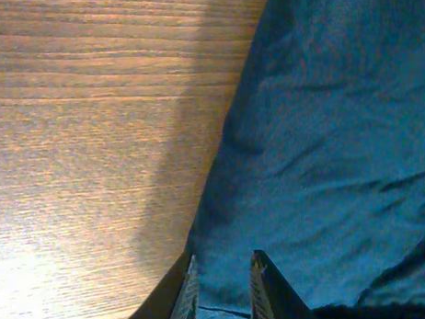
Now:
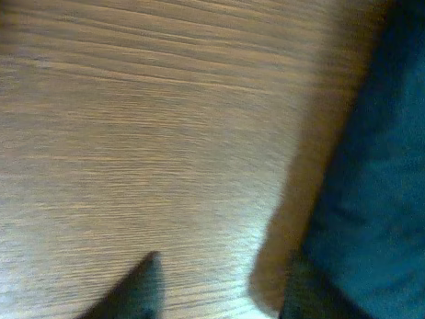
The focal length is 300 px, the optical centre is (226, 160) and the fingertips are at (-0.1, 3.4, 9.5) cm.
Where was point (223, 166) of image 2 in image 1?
[134, 181]
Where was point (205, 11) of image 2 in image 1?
[81, 23]
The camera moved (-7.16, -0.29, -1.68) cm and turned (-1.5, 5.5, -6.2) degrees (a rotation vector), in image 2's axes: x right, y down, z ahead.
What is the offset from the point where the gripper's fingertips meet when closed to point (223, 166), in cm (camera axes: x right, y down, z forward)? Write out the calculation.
In image 1: (134, 181)
Lens distortion: small
Without the rotation = (134, 181) rotated by (1.5, -5.5, 6.2) degrees = (100, 162)
Parallax in x = 100 − 223 = -123 px
Pixels from centre = 100 − 226 = -126 px
Depth = (focal length × move right − pixels from centre × move ahead) ÷ parallax = (300 × (-7.16) − (-126) × (-1.68)) ÷ (-123) = (-2148 − 211.68) ÷ (-123) = -2359.68 ÷ (-123) = 19.2 cm
Right of the camera = (x − centre x) × depth ÷ focal length = (223 − 226) × 19.2 ÷ 300 = -0.2 cm
Down from the camera = (y − centre y) × depth ÷ focal length = (166 − 160) × 19.2 ÷ 300 = 0.4 cm
From the fingertips = (right, down, depth) − fingertips = (-0.2, 0.4, 19.2) − (-0.1, 3.4, 9.5) = (-0.1, -3.0, 9.7) cm
Would the fingertips close on that exact spot? no
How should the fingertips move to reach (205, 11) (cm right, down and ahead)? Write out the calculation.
In image 1: (81, 23)
Lens distortion: small
Without the rotation = (81, 23) rotated by (1.5, -5.5, 6.2) degrees = (59, -12)
Parallax in x = 59 − 205 = -146 px
Pixels from centre = 59 − 226 = -167 px
Depth = (focal length × move right − pixels from centre × move ahead) ÷ parallax = (300 × (-7.16) − (-167) × (-1.68)) ÷ (-146) = (-2148 − 280.56) ÷ (-146) = -2428.56 ÷ (-146) = 16.6 cm
Right of the camera = (x − centre x) × depth ÷ focal length = (205 − 226) × 16.6 ÷ 300 = -1.2 cm
Down from the camera = (y − centre y) × depth ÷ focal length = (11 − 160) × 16.6 ÷ 300 = -8.2 cm
From the fingertips = (right, down, depth) − fingertips = (-1.2, -8.2, 16.6) − (-0.1, 3.4, 9.5) = (-1.1, -11.6, 7.1) cm
Would the fingertips close on that exact spot? no
